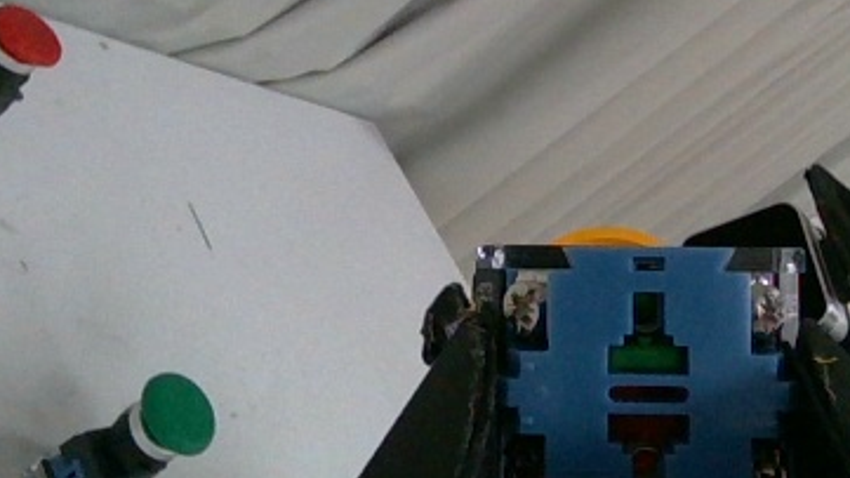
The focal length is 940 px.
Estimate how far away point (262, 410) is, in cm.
55.5
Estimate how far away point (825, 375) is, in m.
0.087
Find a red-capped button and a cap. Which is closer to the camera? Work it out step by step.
Red-capped button: at (22, 34), depth ~ 46.5 cm
Cap: at (175, 406), depth ~ 39.0 cm
Compare the depths: 39.0 < 46.5
Answer: cap
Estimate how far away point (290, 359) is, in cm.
61.4
